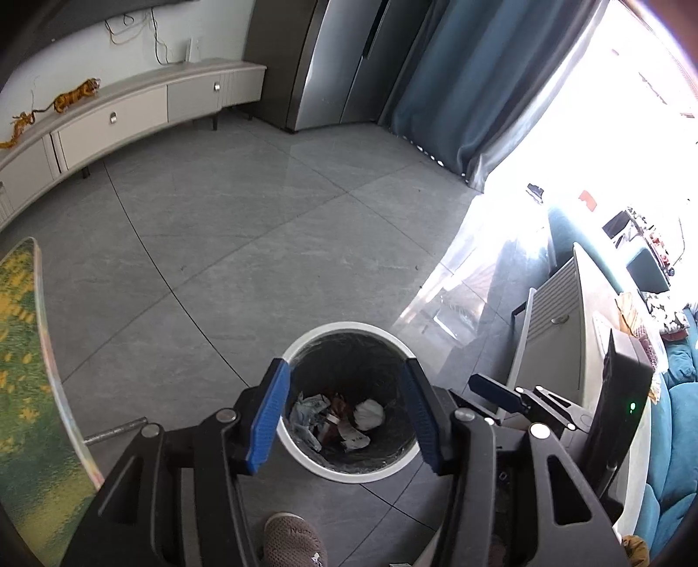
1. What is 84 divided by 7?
12
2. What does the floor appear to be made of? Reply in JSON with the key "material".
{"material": "tile"}
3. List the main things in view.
Gripper, bin, cabinets, curtain, fridge, sofa, shoe, tiger figures
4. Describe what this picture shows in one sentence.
A gripper with blue-padded fingers is held above an open bin with some rubbish in it, in a living room with cabinets, a curtain and a blue sofa.
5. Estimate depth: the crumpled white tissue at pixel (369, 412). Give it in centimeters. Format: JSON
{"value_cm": 48.4}
